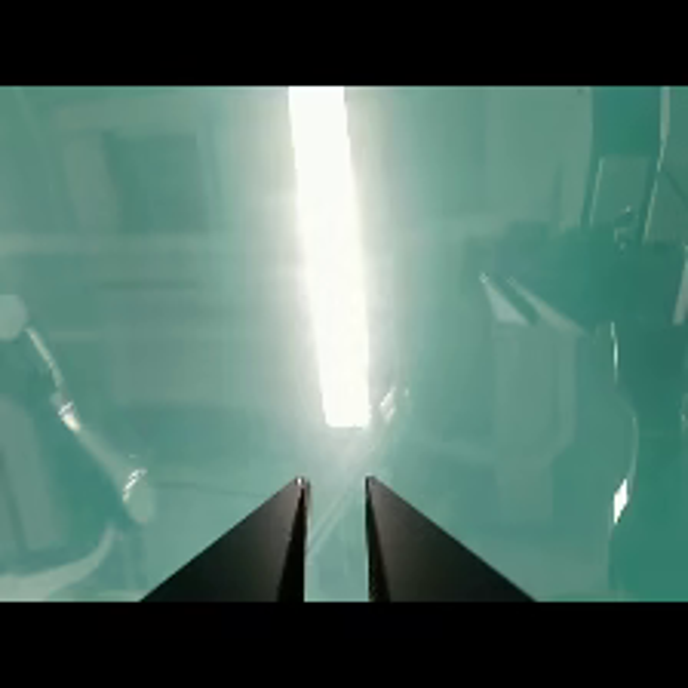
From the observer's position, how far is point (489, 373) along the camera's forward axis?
0.981 ft

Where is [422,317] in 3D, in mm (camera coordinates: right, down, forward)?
(53, -27, 300)

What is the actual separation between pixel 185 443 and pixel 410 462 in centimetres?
11.6

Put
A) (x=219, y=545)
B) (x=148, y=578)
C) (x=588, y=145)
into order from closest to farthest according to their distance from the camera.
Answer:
(x=219, y=545) < (x=588, y=145) < (x=148, y=578)

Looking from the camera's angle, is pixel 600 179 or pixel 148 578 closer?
pixel 600 179

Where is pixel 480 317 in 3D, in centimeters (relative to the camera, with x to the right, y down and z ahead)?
(7.5, -2.7, 29.2)

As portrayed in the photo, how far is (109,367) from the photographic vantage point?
36.3 cm

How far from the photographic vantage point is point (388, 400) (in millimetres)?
318

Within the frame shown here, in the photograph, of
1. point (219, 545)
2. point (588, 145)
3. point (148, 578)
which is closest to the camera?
point (219, 545)

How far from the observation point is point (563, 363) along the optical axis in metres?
0.288

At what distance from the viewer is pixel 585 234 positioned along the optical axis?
0.268 m

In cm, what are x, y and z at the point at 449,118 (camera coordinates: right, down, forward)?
(5.8, -10.1, 27.0)

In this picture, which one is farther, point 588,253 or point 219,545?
point 588,253

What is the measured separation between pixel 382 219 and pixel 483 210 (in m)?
0.041

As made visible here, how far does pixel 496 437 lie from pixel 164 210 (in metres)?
0.181

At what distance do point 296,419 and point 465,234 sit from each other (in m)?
0.116

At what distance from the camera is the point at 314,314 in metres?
0.316

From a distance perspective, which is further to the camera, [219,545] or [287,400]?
[287,400]

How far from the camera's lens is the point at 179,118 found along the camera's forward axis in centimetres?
30.5

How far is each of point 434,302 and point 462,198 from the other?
0.144 ft

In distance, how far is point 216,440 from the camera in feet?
1.171

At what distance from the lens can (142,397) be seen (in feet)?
1.190

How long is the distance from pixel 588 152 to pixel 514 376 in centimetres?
9.1
